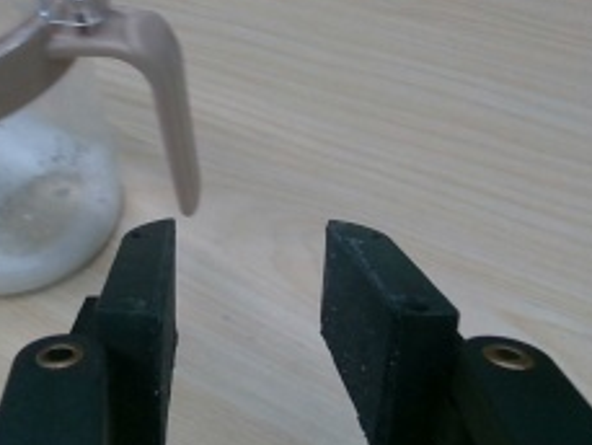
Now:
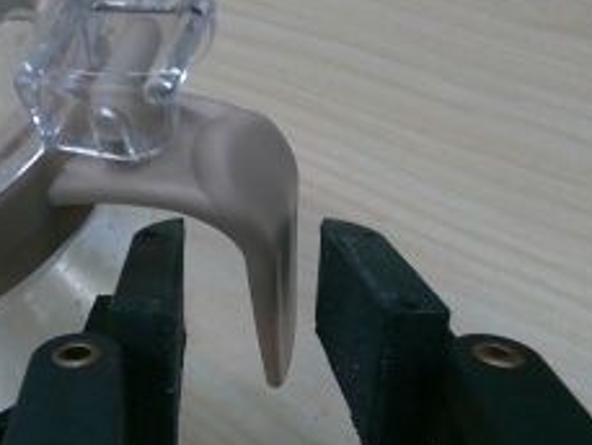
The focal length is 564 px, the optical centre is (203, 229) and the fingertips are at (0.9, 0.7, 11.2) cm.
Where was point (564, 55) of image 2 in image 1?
[403, 31]
